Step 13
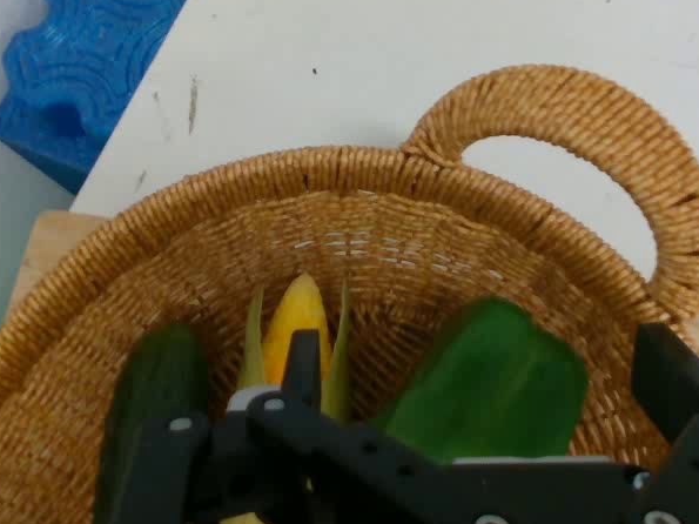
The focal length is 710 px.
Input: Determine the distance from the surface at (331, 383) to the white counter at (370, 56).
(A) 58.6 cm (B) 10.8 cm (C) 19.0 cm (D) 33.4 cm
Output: C
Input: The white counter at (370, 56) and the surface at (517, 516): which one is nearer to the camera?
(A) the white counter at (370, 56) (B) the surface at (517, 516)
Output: B
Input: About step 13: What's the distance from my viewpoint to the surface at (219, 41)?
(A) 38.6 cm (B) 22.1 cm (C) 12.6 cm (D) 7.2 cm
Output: A
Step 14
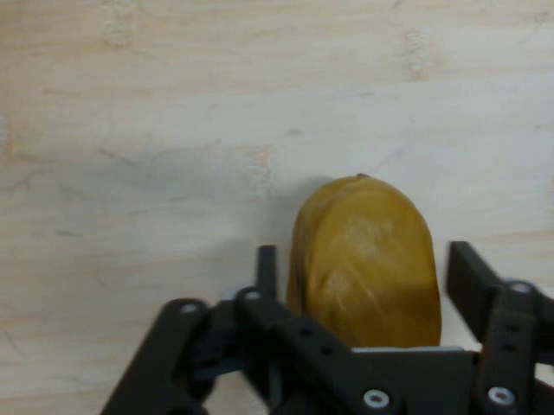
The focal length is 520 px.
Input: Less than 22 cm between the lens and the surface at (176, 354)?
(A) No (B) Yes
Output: B
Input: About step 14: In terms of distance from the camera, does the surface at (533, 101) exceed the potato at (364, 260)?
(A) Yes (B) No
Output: A
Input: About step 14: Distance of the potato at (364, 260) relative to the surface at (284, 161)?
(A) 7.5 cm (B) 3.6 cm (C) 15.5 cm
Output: A
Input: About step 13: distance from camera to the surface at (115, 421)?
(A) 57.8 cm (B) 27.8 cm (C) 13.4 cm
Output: B
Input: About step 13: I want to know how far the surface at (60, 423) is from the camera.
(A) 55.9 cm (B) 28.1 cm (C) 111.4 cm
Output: B
